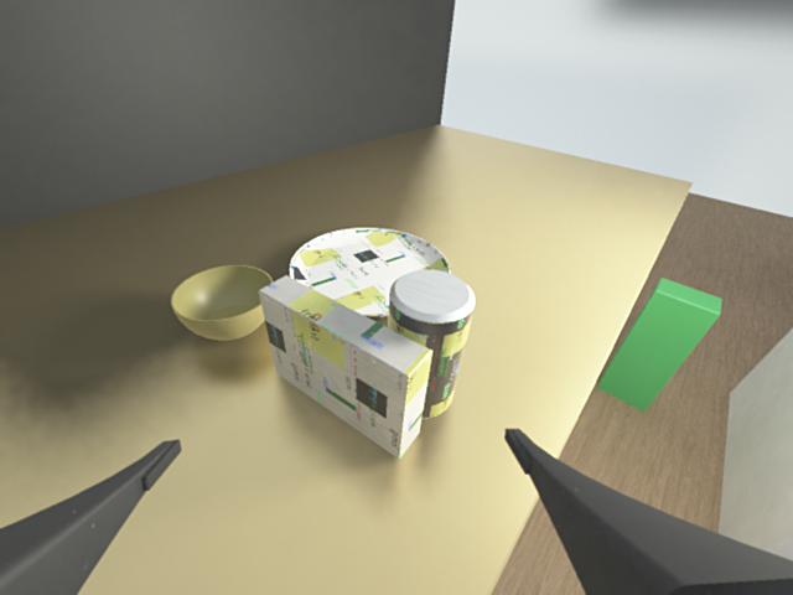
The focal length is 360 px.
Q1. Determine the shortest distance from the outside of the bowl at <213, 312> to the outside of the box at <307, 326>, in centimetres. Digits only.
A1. 4.2

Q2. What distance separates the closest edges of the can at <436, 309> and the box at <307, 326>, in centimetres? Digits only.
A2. 0.4

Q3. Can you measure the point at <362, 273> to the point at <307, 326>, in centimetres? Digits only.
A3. 23.1

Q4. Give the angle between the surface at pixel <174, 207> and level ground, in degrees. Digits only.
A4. 0

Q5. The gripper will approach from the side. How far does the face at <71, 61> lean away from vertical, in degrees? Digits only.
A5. 0

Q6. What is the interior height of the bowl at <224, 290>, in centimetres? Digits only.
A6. 4.3

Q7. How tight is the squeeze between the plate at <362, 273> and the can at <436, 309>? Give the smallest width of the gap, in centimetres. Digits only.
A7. 6.5

